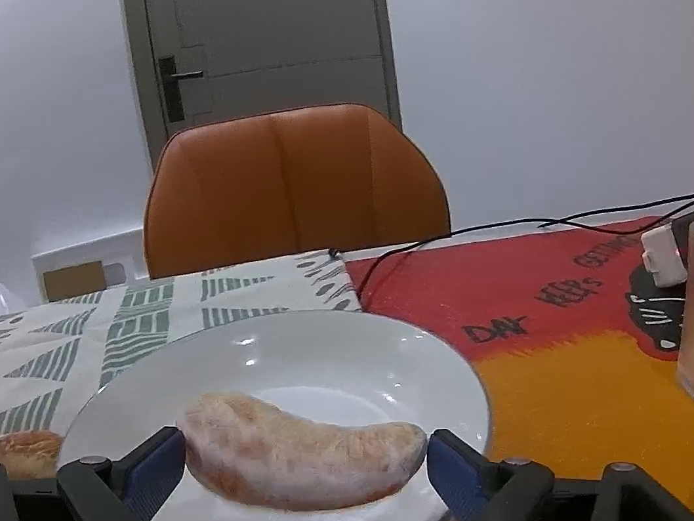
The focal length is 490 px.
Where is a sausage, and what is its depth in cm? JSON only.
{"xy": [300, 459], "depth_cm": 11.9}
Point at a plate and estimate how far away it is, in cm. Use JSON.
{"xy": [293, 344], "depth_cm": 30.2}
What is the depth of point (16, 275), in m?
1.635
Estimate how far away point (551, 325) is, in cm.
33.5
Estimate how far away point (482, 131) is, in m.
1.097
